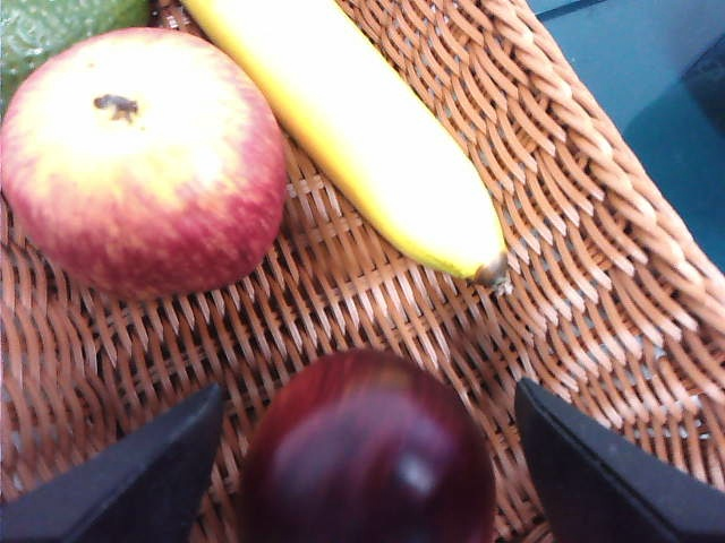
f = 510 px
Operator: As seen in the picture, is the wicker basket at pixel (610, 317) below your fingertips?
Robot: no
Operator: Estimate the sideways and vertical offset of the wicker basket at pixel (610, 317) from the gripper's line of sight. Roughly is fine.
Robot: right by 67 mm, then up by 7 mm
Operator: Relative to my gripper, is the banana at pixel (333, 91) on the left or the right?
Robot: left
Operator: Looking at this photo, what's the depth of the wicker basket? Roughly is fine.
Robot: 147 mm
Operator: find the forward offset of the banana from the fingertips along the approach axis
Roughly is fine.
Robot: 60 mm
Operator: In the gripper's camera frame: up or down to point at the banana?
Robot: up
